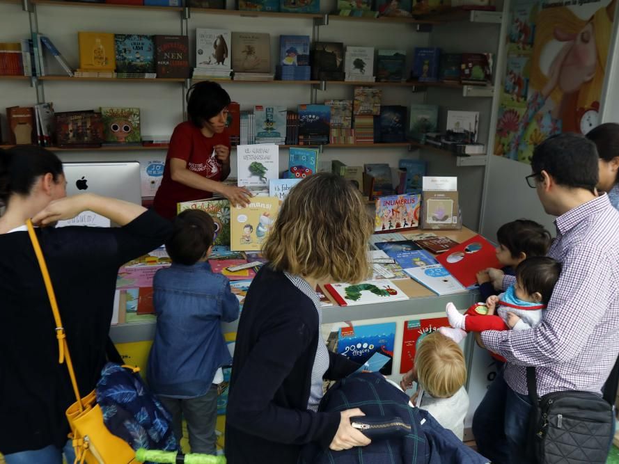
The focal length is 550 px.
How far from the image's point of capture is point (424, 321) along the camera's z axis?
95.8 inches

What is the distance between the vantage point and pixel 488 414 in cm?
219

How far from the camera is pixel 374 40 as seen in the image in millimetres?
5241

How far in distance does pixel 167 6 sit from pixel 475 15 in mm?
2416

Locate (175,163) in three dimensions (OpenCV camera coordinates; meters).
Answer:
(-0.74, -0.37, 2.99)

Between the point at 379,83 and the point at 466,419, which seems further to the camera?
the point at 379,83

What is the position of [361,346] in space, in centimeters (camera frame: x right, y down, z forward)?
(22, 50, 237)

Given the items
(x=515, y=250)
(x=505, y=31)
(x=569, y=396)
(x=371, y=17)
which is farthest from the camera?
(x=371, y=17)

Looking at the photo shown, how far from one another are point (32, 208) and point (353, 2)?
421 centimetres

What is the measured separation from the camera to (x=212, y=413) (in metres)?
2.14

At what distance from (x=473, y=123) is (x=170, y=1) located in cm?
263

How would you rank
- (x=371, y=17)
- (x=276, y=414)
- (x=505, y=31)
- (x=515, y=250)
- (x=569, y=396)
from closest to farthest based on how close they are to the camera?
(x=276, y=414)
(x=569, y=396)
(x=515, y=250)
(x=505, y=31)
(x=371, y=17)

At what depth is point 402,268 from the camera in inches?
105

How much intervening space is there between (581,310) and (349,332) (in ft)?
3.19

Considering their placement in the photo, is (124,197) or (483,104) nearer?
(124,197)

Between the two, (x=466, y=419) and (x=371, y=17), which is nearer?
(x=466, y=419)

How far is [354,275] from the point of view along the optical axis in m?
1.25

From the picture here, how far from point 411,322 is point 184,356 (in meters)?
1.01

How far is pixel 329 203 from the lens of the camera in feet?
3.94

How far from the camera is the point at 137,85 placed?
15.6 ft

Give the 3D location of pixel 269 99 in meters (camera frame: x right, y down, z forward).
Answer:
(-0.38, -1.24, 5.10)

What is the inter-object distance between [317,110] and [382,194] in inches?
40.0

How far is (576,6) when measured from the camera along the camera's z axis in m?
3.47
